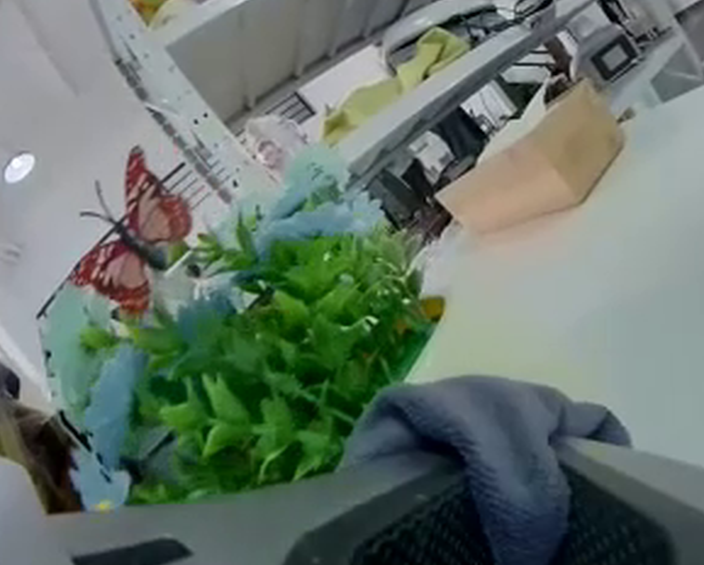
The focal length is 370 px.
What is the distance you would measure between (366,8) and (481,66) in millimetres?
613

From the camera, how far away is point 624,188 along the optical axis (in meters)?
0.234

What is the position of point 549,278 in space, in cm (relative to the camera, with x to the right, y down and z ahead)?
(14.1, -0.2, 24.2)

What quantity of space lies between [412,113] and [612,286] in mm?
706

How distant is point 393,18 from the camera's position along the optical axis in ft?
4.520

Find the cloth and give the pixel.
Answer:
(485,461)

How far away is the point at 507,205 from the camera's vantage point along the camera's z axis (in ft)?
1.228

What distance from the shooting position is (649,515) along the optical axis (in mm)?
50

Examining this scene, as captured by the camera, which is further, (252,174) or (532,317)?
(252,174)

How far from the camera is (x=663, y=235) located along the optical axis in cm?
16.0

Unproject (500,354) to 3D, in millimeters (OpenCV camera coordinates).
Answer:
(96, 50, 232)

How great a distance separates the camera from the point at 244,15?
790 mm

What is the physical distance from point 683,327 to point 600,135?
0.263 m

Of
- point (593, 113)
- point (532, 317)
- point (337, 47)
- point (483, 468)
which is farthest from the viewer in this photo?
point (337, 47)

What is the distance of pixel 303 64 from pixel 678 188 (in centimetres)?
138.3

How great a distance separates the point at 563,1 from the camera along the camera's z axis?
33.94 inches

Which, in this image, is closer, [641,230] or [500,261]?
[641,230]

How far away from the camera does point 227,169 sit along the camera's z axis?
0.697 metres

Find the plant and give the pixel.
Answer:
(254,356)
